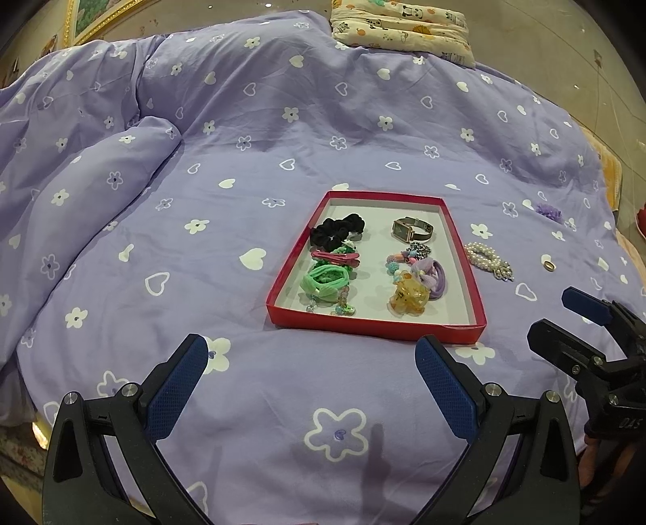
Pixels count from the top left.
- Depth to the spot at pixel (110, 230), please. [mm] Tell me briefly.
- It's 391 millimeters away.
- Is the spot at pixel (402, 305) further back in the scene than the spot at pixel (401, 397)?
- Yes.
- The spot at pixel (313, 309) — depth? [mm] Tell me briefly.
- Somewhere near 258 millimeters.
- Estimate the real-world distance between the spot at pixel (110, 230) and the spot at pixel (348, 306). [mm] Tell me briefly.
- I get 490 millimeters.
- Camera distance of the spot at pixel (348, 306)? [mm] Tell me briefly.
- About 257 millimeters.
